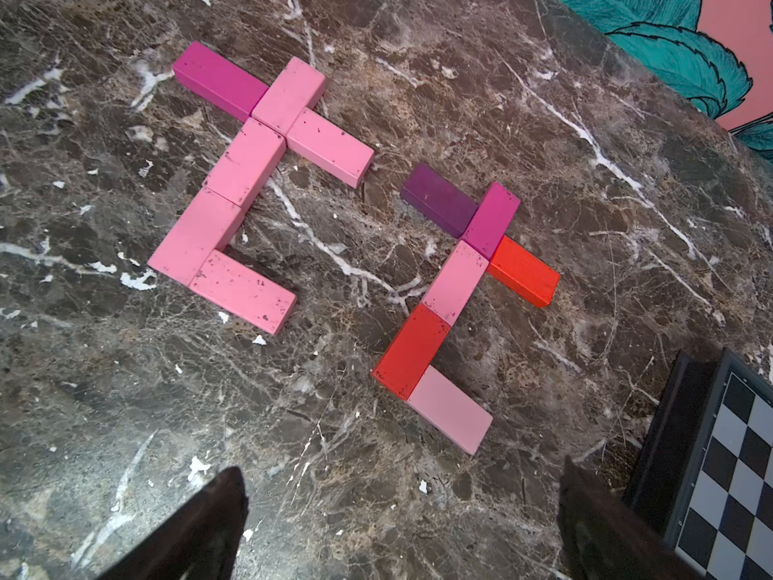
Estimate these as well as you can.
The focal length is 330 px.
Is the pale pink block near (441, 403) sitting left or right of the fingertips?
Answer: right
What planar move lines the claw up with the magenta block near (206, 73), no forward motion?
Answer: 0.144 m left; 0.115 m up
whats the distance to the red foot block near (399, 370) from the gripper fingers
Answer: 0.138 m
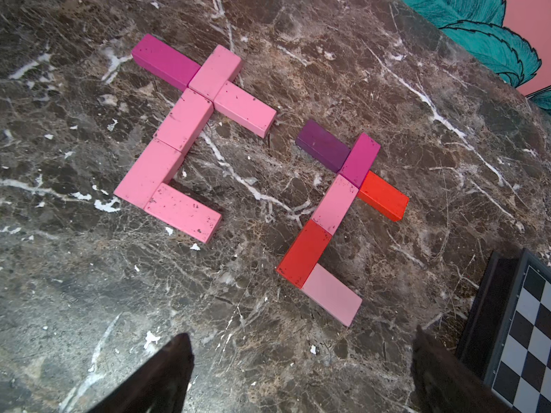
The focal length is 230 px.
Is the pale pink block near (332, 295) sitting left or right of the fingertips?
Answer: right
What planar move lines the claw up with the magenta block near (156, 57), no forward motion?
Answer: 0.149 m left; 0.113 m up
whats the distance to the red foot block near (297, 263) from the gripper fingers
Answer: 0.139 m
